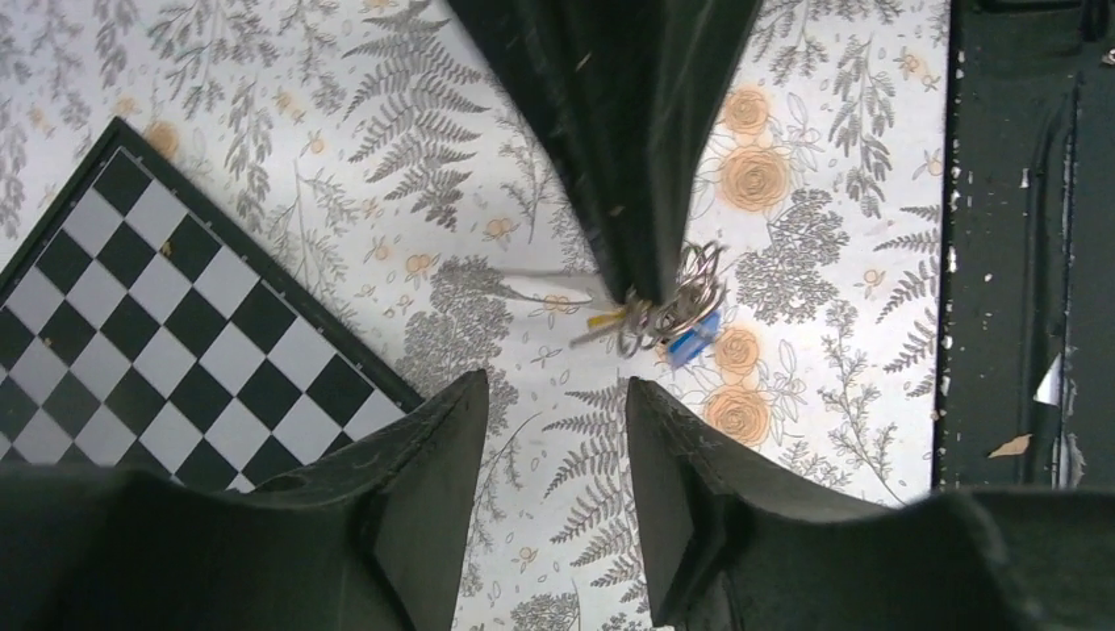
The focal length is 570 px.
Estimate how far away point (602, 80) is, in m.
0.084
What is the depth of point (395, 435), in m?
0.099
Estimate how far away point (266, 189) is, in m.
0.392
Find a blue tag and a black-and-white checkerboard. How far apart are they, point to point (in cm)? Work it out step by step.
Blue tag: pixel (690, 339), depth ≈ 35.0 cm
Black-and-white checkerboard: pixel (158, 330), depth ≈ 38.1 cm
Gap in the image plane ≈ 35.5 cm
Depth gap = 38.1 - 35.0 = 3.1 cm
Straight-line distance = √(gap in the image plane² + depth gap²) = √(35.5² + 3.1²) = 35.6 cm
